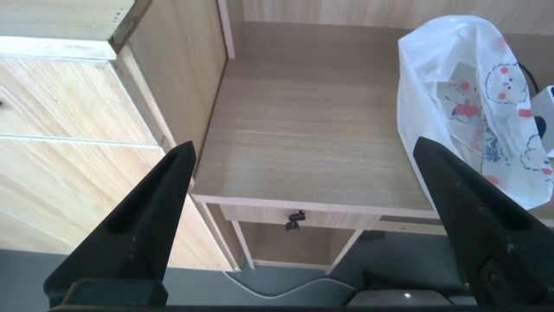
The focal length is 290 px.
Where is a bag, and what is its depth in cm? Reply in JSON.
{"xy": [476, 103], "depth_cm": 51.1}
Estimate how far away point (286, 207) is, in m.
0.429
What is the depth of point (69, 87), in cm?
26.5
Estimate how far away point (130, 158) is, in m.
0.367
